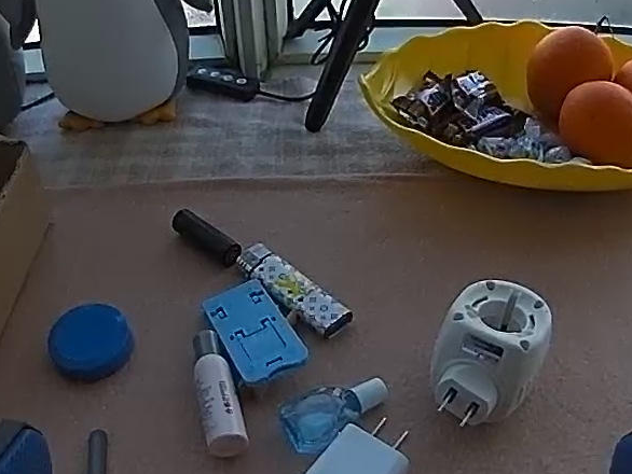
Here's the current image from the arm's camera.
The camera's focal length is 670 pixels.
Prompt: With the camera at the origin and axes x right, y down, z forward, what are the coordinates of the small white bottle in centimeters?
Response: [-5.4, 8.5, 31.8]

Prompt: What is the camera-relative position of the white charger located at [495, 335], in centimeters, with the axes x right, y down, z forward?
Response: [7.9, 4.7, 30.9]

